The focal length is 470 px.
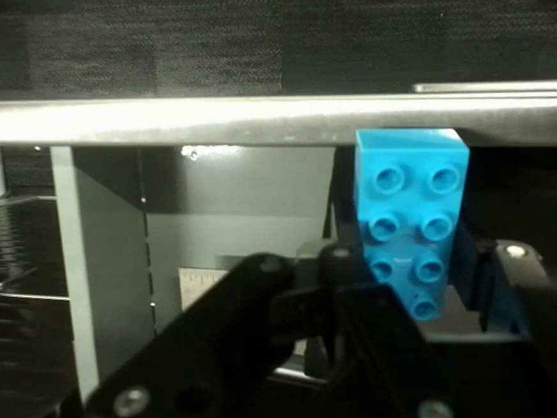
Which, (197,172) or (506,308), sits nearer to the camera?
(506,308)

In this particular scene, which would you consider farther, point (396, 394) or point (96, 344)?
point (96, 344)

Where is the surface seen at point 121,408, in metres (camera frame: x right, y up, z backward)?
(-0.025, -0.032, -0.076)

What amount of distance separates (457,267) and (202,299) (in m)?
0.086

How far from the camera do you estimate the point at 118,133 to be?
20.0cm

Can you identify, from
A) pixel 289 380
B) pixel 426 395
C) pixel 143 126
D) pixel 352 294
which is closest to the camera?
pixel 426 395

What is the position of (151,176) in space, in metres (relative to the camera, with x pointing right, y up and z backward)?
(-0.074, 0.019, -0.283)

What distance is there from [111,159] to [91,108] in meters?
0.061

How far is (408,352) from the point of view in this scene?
78 mm

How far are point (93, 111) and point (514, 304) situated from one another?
0.571ft

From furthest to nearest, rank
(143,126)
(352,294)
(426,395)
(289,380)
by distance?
(289,380) > (143,126) > (352,294) > (426,395)

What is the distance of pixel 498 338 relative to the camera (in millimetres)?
93

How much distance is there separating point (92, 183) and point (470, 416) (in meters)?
0.219

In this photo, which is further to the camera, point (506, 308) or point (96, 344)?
point (96, 344)

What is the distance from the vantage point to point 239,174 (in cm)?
27.0

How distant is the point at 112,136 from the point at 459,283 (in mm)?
148

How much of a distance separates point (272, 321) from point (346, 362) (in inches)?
1.08

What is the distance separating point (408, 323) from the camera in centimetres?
8.9

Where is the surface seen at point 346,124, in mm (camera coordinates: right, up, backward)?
(26, 32, -176)

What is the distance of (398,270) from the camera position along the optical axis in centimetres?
15.2

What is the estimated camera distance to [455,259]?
150 millimetres

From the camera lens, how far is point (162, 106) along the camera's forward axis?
0.632 ft

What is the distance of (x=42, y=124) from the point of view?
0.201 meters
